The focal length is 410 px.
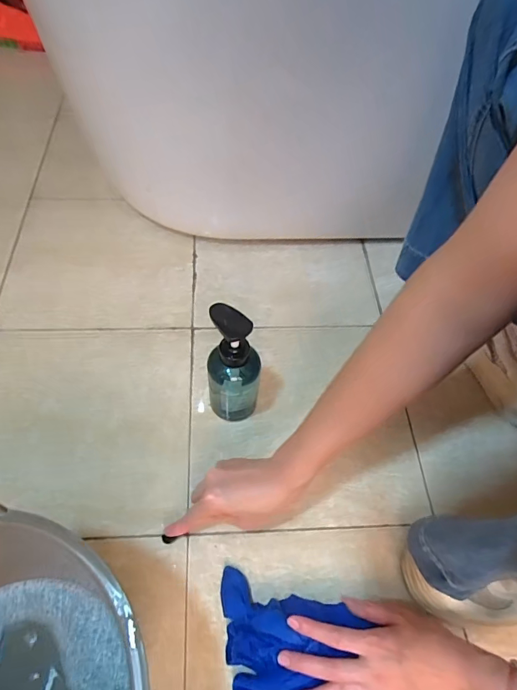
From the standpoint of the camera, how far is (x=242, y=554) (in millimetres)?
455

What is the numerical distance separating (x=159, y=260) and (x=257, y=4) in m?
0.388

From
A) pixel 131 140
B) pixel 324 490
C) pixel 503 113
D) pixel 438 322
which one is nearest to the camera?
pixel 438 322

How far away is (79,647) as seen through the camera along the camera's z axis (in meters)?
0.368

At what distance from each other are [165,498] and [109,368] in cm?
20.8

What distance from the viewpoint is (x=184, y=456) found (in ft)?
1.709

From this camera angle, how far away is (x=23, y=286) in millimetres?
649

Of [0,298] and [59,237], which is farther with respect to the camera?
[59,237]

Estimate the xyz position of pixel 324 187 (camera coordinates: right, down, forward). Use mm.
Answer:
(104, -242, 685)

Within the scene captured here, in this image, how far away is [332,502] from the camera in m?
0.496

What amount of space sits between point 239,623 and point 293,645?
59 mm

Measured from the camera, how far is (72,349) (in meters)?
0.600

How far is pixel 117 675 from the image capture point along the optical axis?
1.169ft

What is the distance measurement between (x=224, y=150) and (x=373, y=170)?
239 millimetres

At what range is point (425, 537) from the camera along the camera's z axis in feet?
1.056

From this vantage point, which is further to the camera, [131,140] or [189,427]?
[131,140]

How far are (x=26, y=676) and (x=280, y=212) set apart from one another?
681 millimetres

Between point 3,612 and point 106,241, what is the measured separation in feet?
1.848

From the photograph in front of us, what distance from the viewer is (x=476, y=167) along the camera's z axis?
1.336 ft

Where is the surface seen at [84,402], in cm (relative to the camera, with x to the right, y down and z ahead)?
(-23.6, 8.1, 55.0)

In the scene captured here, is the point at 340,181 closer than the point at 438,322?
No

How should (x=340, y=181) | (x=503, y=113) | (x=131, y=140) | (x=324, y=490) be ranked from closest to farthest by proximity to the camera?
1. (x=503, y=113)
2. (x=324, y=490)
3. (x=131, y=140)
4. (x=340, y=181)

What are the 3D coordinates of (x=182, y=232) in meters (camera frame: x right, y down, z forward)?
(-0.131, -0.187, 0.732)
